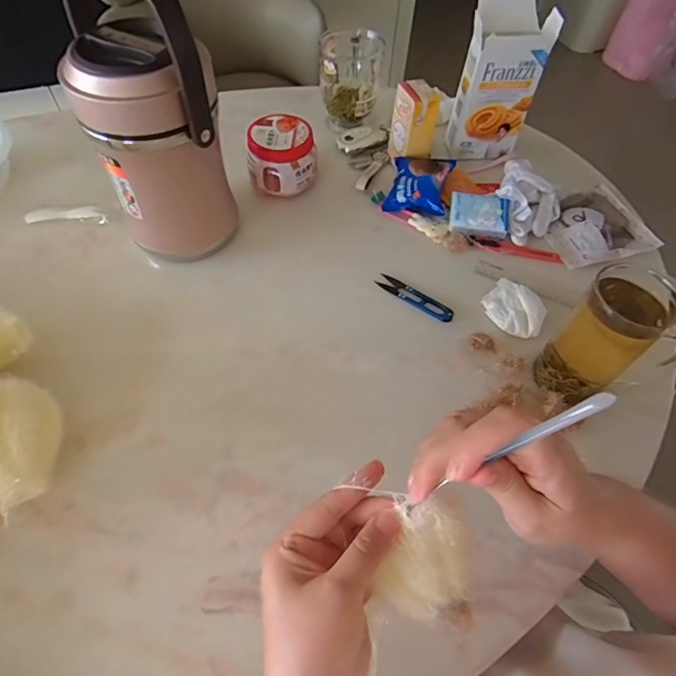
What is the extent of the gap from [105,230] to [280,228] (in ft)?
0.733

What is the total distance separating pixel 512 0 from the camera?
23.15 inches

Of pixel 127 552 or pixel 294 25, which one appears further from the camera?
pixel 294 25

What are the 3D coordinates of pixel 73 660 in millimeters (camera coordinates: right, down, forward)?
(-201, 246, 350)

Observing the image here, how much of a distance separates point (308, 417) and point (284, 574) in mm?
209

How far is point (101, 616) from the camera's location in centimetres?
36.4

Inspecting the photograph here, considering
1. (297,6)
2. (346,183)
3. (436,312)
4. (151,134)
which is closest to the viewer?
(151,134)

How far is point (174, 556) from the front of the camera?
1.277 ft

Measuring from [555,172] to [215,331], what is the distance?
0.610 metres

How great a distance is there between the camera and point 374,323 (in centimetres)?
52.4

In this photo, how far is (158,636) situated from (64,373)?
0.269 metres

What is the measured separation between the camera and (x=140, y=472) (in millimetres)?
427

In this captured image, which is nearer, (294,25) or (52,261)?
(52,261)

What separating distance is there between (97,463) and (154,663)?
17.5 cm

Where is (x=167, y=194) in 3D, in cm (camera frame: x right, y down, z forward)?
(-18.3, -15.4, 49.8)

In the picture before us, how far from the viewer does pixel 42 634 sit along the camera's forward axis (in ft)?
1.173

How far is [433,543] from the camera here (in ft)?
0.888

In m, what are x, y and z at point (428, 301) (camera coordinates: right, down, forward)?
(0.106, -0.042, 0.544)

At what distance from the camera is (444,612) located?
26.8 cm

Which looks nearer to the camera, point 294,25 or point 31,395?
point 31,395

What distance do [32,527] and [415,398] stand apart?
36.5 centimetres

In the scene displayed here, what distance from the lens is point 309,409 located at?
466mm

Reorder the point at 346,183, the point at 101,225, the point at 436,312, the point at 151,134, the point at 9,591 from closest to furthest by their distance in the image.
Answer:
the point at 9,591, the point at 151,134, the point at 436,312, the point at 101,225, the point at 346,183
